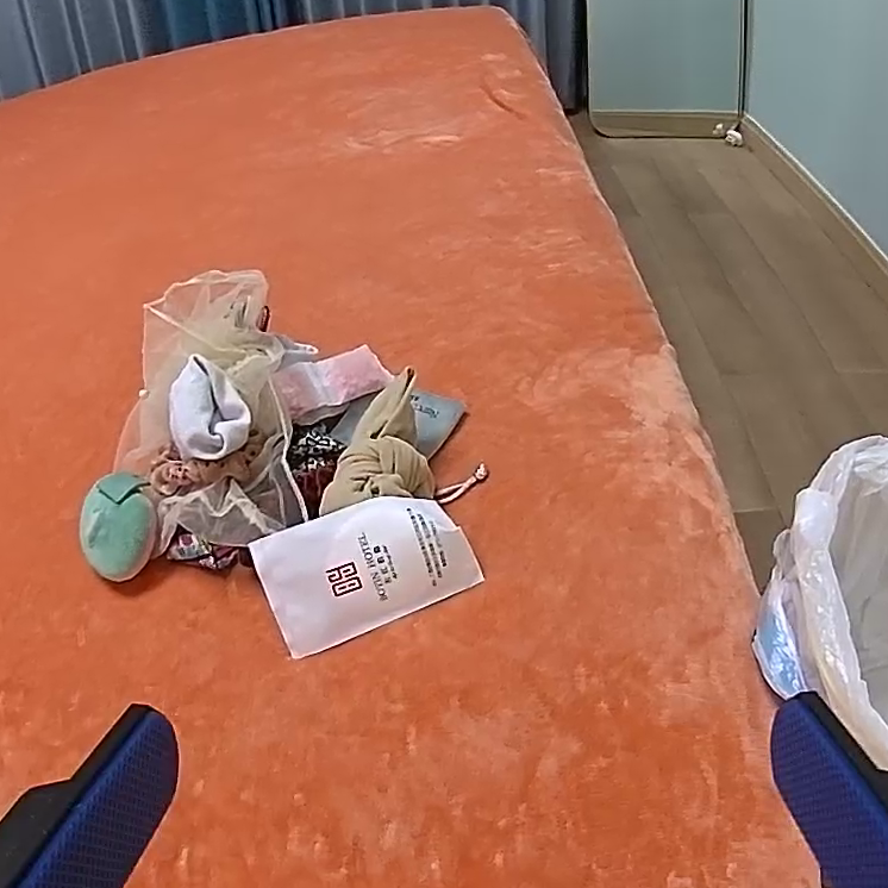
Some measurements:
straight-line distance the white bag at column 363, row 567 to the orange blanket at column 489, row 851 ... 157 millimeters.
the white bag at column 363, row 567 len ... 106 millimeters.
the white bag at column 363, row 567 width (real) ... 65 millimeters.
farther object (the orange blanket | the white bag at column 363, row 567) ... The white bag.
